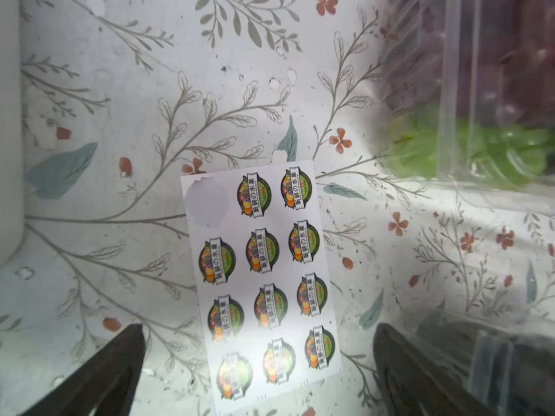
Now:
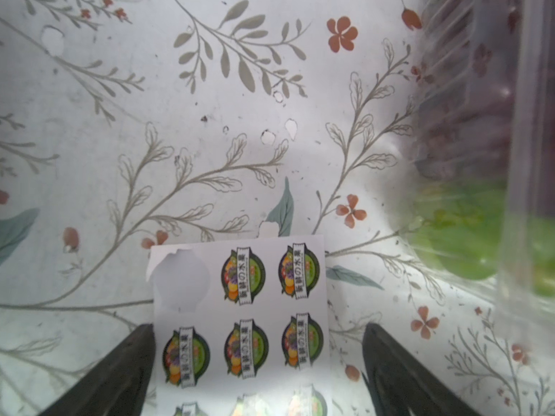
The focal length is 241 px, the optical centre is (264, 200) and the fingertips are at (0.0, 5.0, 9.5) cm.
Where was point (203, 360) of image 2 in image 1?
[231, 262]
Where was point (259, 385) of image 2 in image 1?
[275, 277]
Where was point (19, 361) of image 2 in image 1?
[93, 263]
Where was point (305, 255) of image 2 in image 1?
[300, 175]
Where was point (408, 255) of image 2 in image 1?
[384, 174]
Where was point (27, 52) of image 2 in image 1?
[75, 12]
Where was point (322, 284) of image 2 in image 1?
[315, 197]
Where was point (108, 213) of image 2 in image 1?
[154, 145]
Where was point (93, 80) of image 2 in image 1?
[132, 36]
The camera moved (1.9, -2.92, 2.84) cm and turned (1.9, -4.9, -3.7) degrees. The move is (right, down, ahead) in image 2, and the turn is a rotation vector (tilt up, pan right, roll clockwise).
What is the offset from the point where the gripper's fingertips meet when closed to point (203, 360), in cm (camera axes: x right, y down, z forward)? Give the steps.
In image 1: (231, 262)
Lens distortion: small
Without the rotation = (231, 262) rotated by (-1.9, 4.9, 3.7) degrees = (247, 268)
Disparity in y = 268 - 360 = -92 px
Pixels from centre = 268 - 200 = 68 px
Depth = (focal length * move down - pixels from centre * move ahead) / disparity = (241 * (-2.92) - 68 * 2.84) / (-92) = (-703.72 - 193.12) / (-92) = -896.84 / (-92) = 9.7 cm
Right of the camera: about -2.5 cm
Down from the camera: about 6.1 cm
From the fingertips = (right, down, depth) - fingertips = (-2.5, 6.1, 9.7) - (0.0, 5.0, 9.5) = (-2.5, 1.1, 0.2) cm
Between the fingers? maybe
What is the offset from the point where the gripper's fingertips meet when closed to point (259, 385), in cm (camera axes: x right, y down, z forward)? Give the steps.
In image 1: (275, 277)
Lens distortion: small
Without the rotation = (275, 277) rotated by (-1.9, 4.9, 3.7) degrees = (291, 288)
Disparity in y = 288 - 385 = -97 px
Pixels from centre = 288 - 200 = 88 px
Depth = (focal length * move down - pixels from centre * move ahead) / disparity = (241 * (-2.92) - 88 * 2.84) / (-97) = (-703.72 - 249.92) / (-97) = -953.64 / (-97) = 9.8 cm
Right of the camera: about -0.2 cm
Down from the camera: about 7.1 cm
From the fingertips = (right, down, depth) - fingertips = (-0.2, 7.1, 9.8) - (0.0, 5.0, 9.5) = (-0.2, 2.1, 0.3) cm
Between the fingers? no
